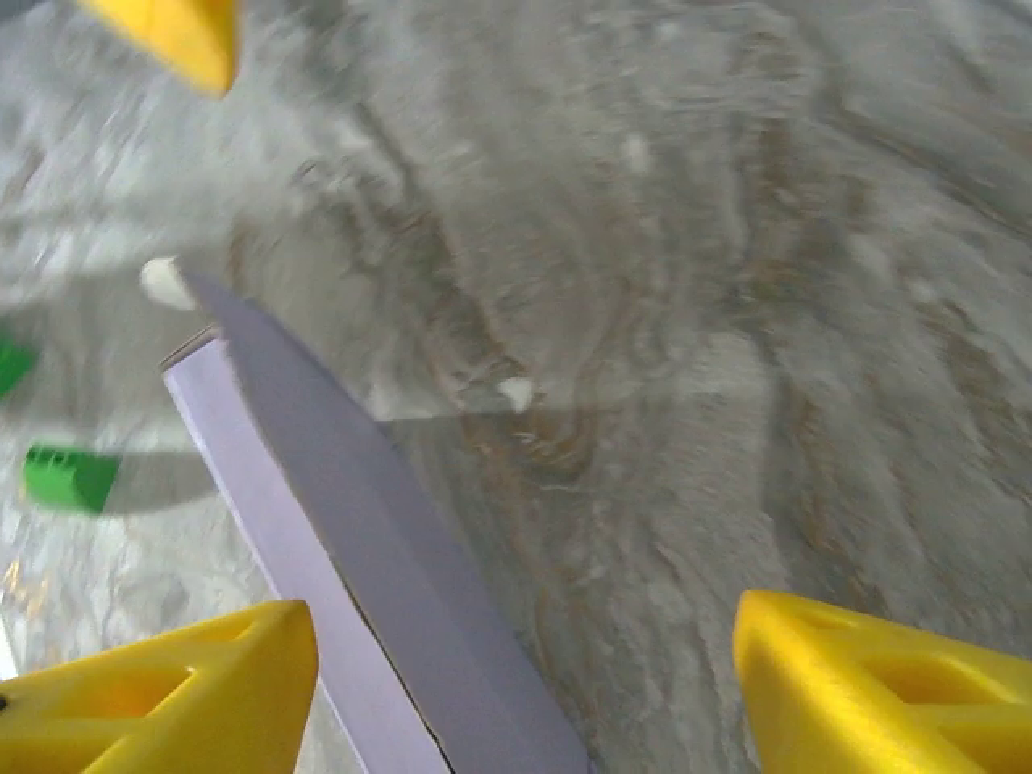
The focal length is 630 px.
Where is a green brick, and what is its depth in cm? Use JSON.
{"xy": [62, 476], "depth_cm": 33.0}
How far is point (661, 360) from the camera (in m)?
0.35
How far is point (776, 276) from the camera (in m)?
0.36
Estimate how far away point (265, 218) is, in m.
0.41
